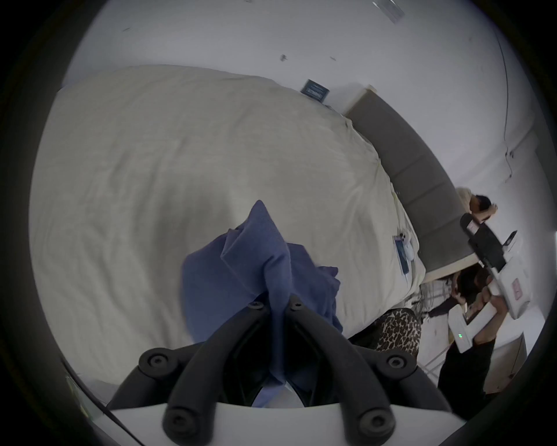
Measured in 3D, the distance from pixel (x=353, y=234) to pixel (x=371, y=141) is 27.8 in.
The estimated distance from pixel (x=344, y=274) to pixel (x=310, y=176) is 10.5 in.
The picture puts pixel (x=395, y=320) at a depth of 14.3 in.
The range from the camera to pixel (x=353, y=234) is 16.4 in.
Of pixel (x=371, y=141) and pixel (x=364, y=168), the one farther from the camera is pixel (x=371, y=141).
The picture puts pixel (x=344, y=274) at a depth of 13.6 in.
